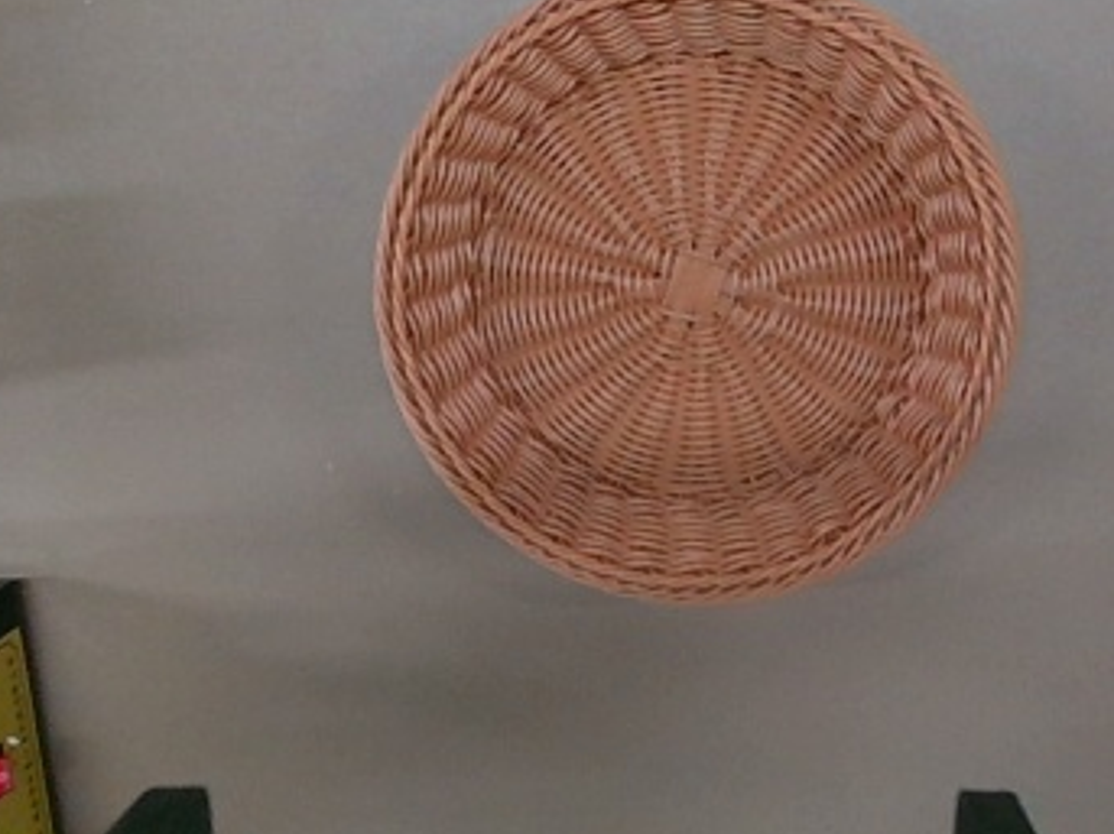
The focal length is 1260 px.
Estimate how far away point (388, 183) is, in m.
0.621
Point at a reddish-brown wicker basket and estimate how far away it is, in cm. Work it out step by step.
Location: (696, 267)
Edge pixels: (536, 552), (863, 7)
Apparent size = √((863 - 536)² + (552 - 7)²) = 636 px
Real size ≈ 29.0 cm
Depth = focal length × real size / apparent size = 1260 × 29.0 / 636 = 57.5 cm
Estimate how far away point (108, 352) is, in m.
0.638
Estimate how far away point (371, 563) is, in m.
0.656
